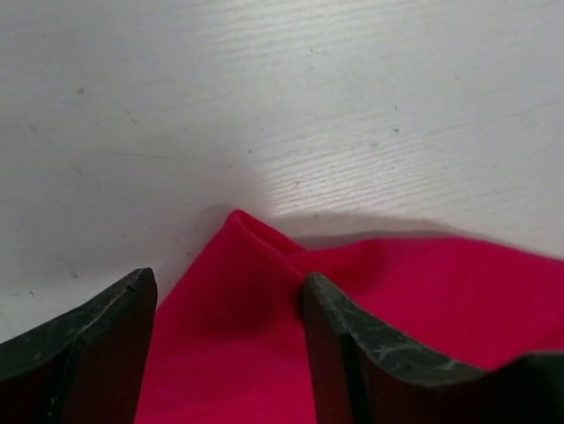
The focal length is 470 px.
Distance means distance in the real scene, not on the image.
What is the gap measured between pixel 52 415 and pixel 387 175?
5.60 inches

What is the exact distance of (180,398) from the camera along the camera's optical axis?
0.175 metres

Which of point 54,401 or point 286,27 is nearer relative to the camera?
point 54,401

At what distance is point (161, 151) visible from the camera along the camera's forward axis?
0.159m

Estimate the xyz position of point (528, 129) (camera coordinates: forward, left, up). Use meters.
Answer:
(0.188, -0.095, 0.032)

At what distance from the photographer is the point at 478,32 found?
170 mm

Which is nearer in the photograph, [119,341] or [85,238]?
[119,341]

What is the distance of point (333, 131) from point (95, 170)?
8.5 cm

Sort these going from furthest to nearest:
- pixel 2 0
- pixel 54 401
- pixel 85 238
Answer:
pixel 85 238 > pixel 2 0 > pixel 54 401

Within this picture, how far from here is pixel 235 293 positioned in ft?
0.544

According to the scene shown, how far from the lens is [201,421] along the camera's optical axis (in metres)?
0.181

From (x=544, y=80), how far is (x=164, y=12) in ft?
0.458

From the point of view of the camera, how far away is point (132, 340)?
0.121 meters

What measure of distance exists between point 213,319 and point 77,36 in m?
0.105

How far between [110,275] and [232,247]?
0.161ft

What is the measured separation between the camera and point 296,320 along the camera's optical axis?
6.75 inches

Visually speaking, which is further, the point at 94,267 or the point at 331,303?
the point at 94,267

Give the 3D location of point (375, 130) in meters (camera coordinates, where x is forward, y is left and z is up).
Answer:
(0.174, -0.034, 0.030)

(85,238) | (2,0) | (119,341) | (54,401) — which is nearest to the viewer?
(54,401)

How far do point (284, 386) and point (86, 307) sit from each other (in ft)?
0.329

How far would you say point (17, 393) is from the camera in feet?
0.196

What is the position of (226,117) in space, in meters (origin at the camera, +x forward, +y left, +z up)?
(0.161, 0.019, 0.032)

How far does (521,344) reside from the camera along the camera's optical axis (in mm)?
220
